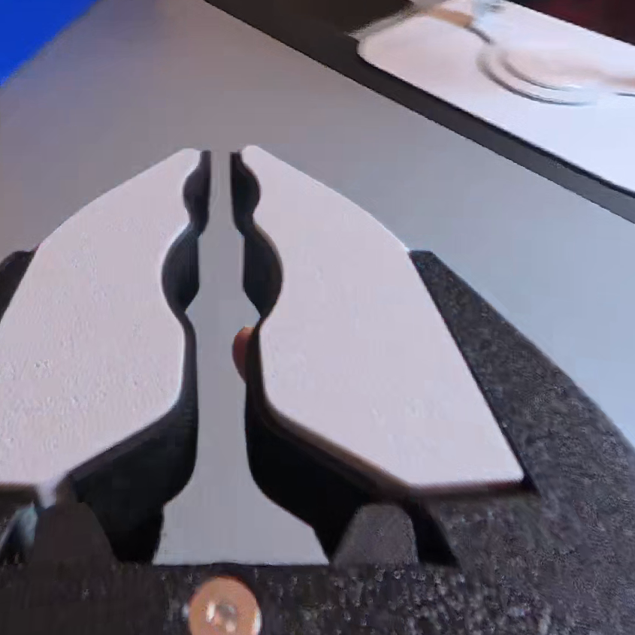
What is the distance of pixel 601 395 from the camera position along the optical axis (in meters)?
0.275

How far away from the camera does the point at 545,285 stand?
12.13 inches

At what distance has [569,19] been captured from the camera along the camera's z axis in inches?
59.50

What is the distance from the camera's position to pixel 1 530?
6.1 centimetres

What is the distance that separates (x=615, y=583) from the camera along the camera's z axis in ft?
0.219

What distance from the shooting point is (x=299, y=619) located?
2.21 inches

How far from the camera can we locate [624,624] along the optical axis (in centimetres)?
6.4

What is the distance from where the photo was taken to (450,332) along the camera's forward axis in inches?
3.44
